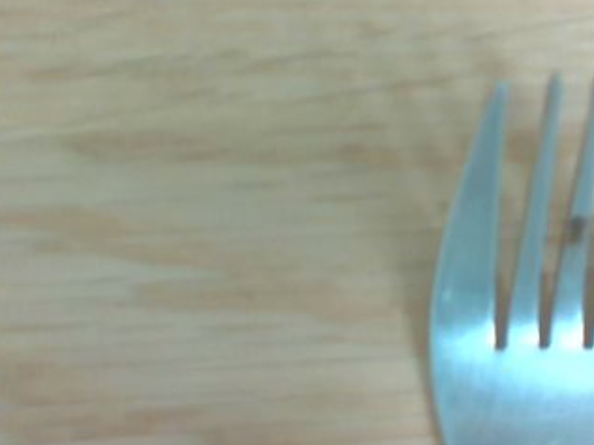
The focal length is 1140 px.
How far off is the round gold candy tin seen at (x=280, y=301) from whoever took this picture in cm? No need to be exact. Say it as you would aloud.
Round gold candy tin not found.

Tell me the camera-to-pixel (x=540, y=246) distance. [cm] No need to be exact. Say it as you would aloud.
Fourteen centimetres.

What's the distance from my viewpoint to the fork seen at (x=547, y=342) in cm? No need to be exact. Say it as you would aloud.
Fourteen centimetres.

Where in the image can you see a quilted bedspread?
No quilted bedspread visible.

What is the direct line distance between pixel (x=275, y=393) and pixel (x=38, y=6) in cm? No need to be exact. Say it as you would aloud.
Six centimetres.

